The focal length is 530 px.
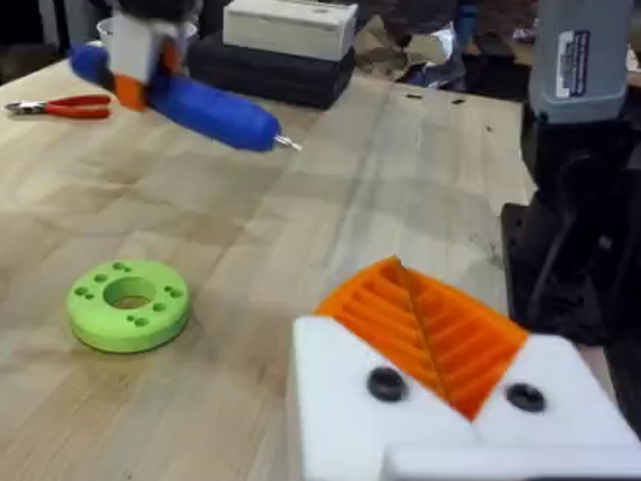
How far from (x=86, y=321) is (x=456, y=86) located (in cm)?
140.9

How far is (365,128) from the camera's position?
29.98 inches

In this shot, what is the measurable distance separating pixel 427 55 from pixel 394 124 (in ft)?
2.86

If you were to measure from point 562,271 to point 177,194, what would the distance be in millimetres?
366

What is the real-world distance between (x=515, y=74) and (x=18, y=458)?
169.7cm

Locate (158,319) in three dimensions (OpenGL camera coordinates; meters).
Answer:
(-0.114, -0.056, -0.365)

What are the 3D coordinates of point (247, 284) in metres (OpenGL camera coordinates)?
(-0.061, -0.037, -0.444)

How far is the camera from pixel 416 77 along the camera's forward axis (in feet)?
4.95

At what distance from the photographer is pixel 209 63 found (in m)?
0.81

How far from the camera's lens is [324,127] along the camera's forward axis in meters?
0.75

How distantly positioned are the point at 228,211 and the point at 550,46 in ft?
1.01

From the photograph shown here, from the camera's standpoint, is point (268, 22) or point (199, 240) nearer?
point (199, 240)

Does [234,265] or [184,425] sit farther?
[234,265]

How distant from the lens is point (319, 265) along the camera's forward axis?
47.9cm

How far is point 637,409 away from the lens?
56.24 inches

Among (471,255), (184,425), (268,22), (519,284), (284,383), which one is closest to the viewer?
(184,425)

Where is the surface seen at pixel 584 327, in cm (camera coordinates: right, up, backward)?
(20.5, -6.8, -44.0)

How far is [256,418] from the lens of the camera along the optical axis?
0.34 m

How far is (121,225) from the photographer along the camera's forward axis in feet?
1.61

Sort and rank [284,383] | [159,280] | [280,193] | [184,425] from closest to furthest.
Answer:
1. [184,425]
2. [284,383]
3. [159,280]
4. [280,193]

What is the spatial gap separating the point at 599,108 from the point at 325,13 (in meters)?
0.51

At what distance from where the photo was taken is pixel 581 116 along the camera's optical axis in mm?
408
